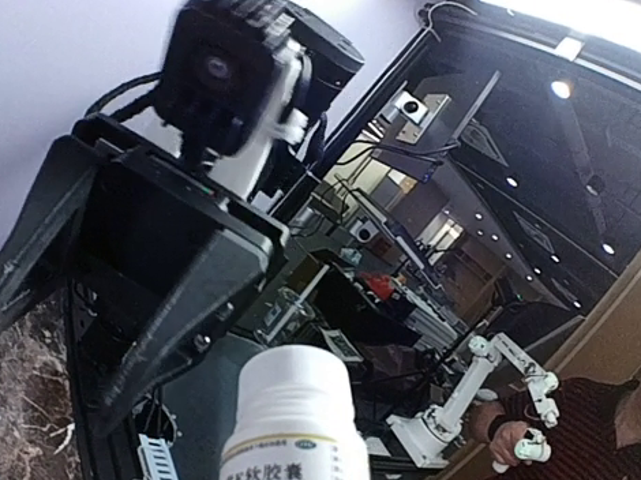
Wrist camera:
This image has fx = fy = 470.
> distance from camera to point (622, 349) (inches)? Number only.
71.5
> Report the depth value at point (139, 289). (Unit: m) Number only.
0.187
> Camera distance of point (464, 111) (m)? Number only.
0.743
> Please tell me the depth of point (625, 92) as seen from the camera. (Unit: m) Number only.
0.480
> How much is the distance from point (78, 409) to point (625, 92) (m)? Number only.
0.767
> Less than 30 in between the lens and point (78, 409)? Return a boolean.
true
